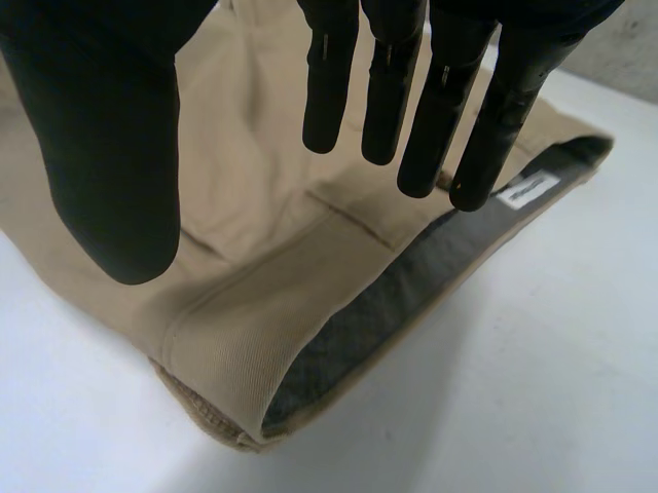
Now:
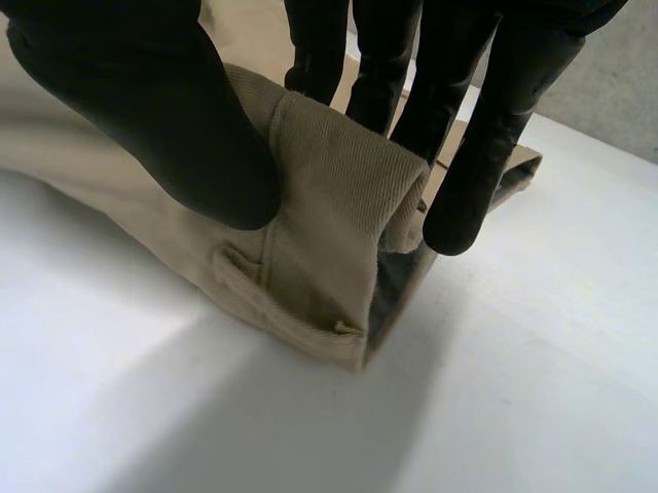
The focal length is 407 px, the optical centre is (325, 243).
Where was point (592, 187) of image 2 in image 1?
out of view
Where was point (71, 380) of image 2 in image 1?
[136, 420]
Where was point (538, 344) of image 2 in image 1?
[608, 375]
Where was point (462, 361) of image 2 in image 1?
[522, 396]
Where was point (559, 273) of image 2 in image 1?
[634, 287]
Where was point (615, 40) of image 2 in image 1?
out of view
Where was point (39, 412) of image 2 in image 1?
[109, 453]
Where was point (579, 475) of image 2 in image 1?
out of view
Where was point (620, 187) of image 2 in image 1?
out of view
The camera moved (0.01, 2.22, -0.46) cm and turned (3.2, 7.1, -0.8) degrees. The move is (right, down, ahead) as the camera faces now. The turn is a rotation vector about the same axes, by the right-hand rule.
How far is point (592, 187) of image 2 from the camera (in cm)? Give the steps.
In image 1: out of view, so can't triangulate
Estimated depth ≈ 41.4 cm
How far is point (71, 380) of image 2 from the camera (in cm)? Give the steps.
In image 1: (136, 420)
Lens distortion: small
Without the rotation = (136, 420) rotated by (-3.2, -7.1, 0.8) degrees = (61, 458)
Parallax in y = 458 − 380 = 78 px
Pixels from centre = 458 − 243 = 215 px
Depth = (focal length × move down − pixels from centre × move ahead) / parallax = (407 × 2.22 − 215 × (-0.46)) / 78 = (903.54 − (-98.9)) / 78 = 1002.44 / 78 = 12.9 cm
